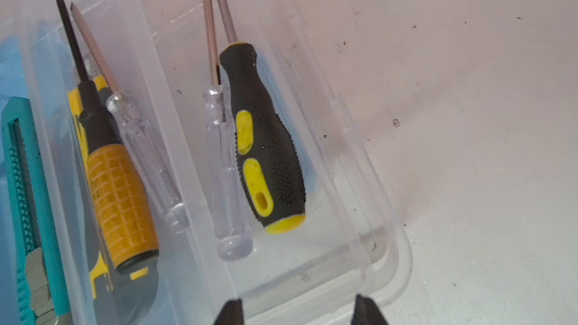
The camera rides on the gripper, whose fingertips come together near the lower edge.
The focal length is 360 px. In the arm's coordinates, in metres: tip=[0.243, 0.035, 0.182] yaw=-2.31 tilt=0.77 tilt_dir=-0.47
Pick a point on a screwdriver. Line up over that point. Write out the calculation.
Screwdriver: at (118, 201)
Where the gripper would land: (350, 253)
Error right in the picture ~ -0.091 m
Error up in the picture ~ 0.031 m
Picture right, in the arm's axes = (cos(yaw), sin(yaw)) = (cos(-2.31), sin(-2.31)) = (-0.674, -0.739)
Picture up, in the arm's axes = (-sin(yaw), cos(yaw)) = (0.739, -0.674)
Move = error right * picture right + error up * picture up = -0.091 * (-0.674, -0.739) + 0.031 * (0.739, -0.674) = (0.084, 0.046) m
New position = tip + move = (0.243, 0.035) + (0.084, 0.046) = (0.327, 0.081) m
Distance to move = sqrt(0.084**2 + 0.046**2) = 0.096 m
Lined up to begin with (within 0.02 m)? 0.096 >= 0.02, so no
